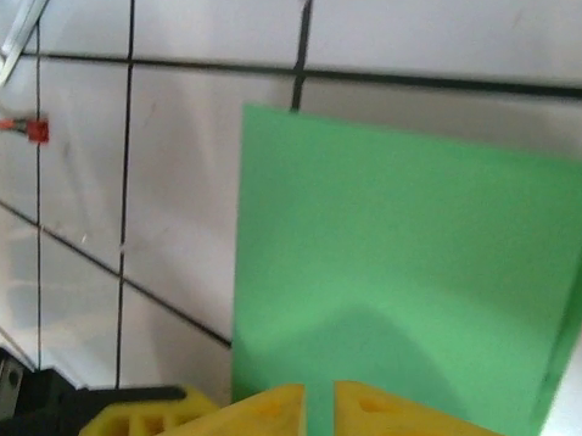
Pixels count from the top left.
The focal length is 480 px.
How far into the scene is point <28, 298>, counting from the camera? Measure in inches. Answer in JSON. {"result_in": 12.8}
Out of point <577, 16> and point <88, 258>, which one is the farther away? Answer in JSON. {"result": "point <88, 258>"}
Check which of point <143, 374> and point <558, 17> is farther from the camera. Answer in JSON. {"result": "point <143, 374>"}
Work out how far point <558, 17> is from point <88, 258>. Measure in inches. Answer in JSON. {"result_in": 9.3}
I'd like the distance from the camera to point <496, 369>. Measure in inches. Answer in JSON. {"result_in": 4.5}
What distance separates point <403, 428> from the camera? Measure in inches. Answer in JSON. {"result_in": 2.7}
